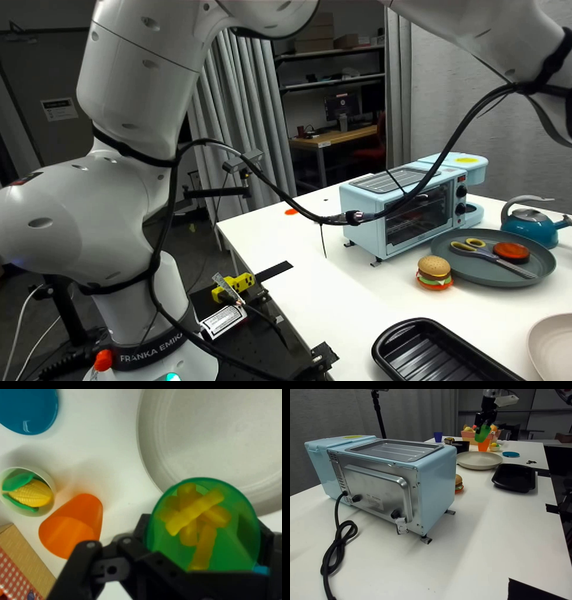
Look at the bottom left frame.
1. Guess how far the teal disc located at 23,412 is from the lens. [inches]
around 11 in
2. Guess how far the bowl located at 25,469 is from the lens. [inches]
around 12 in
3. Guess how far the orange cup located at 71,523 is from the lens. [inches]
around 11 in
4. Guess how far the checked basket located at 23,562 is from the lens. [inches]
around 15 in
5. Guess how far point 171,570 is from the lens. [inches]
around 3 in
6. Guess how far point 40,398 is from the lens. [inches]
around 11 in
